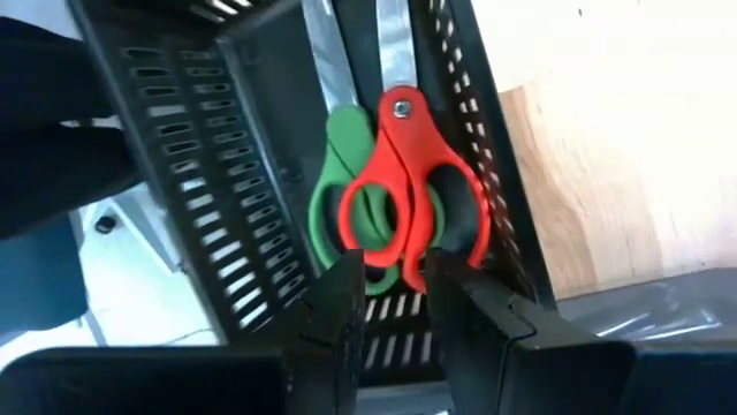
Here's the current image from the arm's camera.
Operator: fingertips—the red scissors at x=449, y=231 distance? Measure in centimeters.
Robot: I estimate 4.4 centimeters.
